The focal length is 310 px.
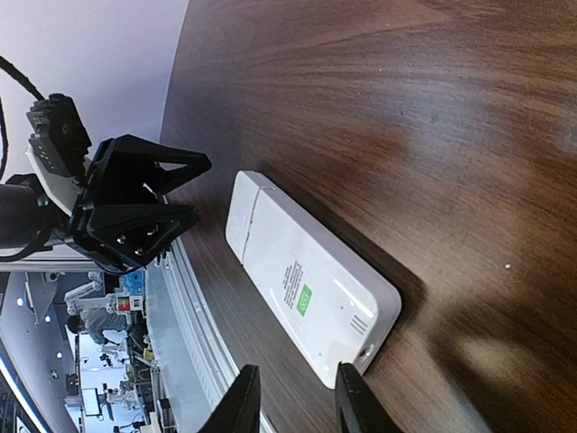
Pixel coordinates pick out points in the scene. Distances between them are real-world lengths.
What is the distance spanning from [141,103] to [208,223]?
18.65 inches

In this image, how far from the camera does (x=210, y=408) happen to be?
0.32m

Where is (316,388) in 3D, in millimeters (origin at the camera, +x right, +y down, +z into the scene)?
(14, 98, 154)

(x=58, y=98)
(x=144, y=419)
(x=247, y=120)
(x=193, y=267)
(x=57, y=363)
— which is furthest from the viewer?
(x=57, y=363)

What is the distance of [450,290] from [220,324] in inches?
9.52

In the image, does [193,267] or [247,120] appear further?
[193,267]

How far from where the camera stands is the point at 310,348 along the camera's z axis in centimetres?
12.9

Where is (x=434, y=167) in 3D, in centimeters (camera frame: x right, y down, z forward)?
(5.0, -1.7, 9.9)

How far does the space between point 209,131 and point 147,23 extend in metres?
0.46

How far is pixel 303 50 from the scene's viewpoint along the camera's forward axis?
0.545ft

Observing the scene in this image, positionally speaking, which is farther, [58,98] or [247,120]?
[247,120]

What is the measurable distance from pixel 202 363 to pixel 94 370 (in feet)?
12.92

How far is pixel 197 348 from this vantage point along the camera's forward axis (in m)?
0.34

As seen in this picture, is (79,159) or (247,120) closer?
(79,159)

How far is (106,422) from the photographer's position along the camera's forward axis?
244.2cm

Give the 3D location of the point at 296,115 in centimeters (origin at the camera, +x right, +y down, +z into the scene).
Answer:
(0.2, -5.7, 17.2)

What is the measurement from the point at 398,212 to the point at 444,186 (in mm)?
22

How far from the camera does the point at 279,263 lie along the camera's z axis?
153 mm

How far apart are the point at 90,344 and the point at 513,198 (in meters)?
4.60

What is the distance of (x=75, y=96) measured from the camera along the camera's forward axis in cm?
52.3

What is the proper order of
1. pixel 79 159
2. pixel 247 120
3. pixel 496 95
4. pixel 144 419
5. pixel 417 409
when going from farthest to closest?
pixel 144 419 → pixel 247 120 → pixel 79 159 → pixel 417 409 → pixel 496 95

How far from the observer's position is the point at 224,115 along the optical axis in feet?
0.89

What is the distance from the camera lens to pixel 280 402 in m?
0.19
